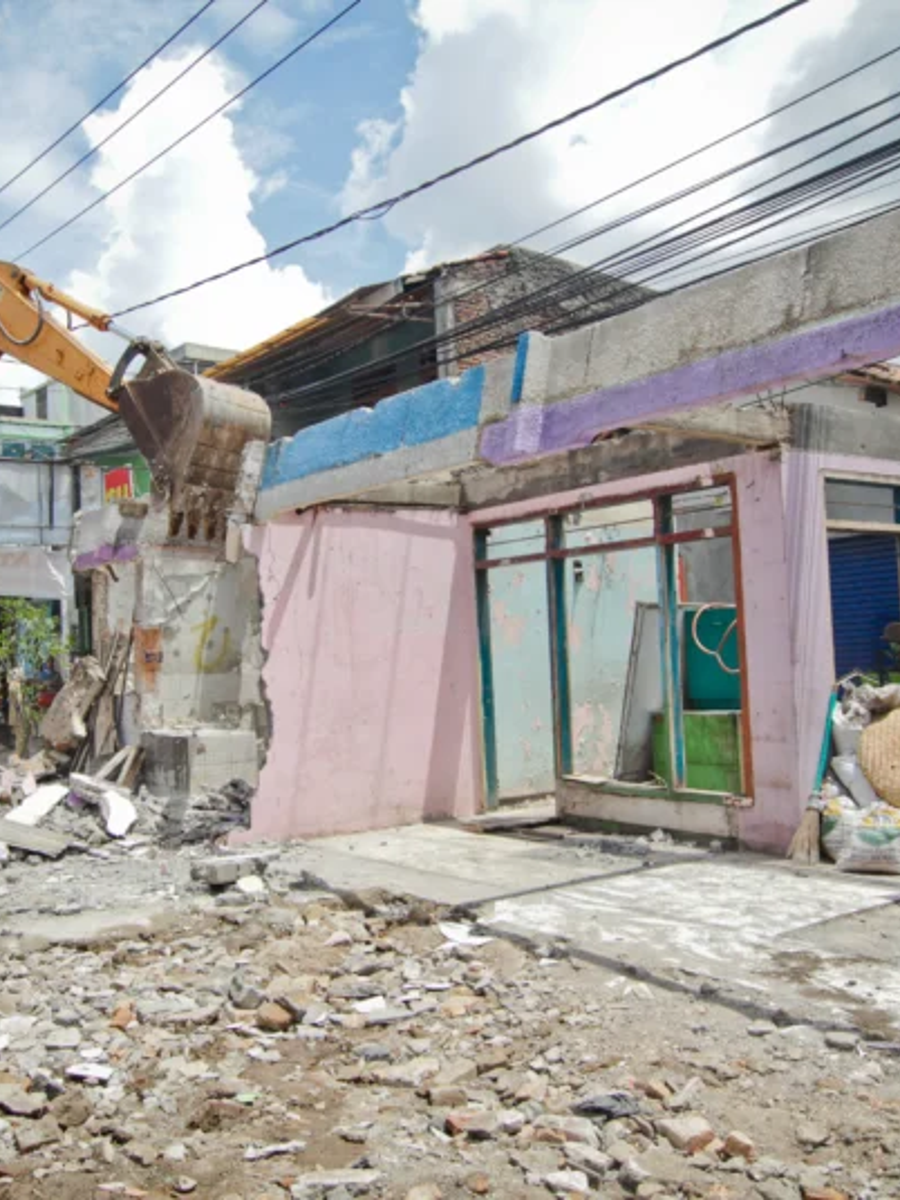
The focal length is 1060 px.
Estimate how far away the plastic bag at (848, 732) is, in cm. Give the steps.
Endpoints: (850, 710), (850, 756)
Physical size ≈ 32.1 cm
Size in the image = 756 − 710 = 46 px
Depth = focal length × physical size / size in the image = 1060 × 32.1 / 46 = 739.7 cm
